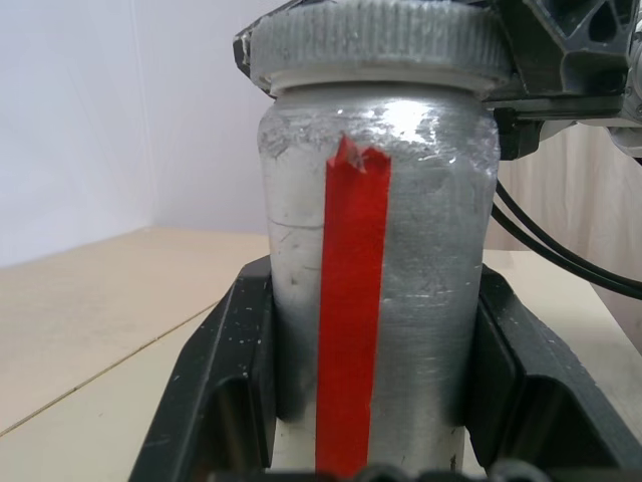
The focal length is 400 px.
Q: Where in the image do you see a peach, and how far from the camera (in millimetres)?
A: No peach in view, so I can't say.
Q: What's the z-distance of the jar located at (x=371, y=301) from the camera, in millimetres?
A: 61 millimeters
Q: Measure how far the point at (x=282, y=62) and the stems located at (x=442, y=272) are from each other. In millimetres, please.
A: The camera can't see the stems from here.
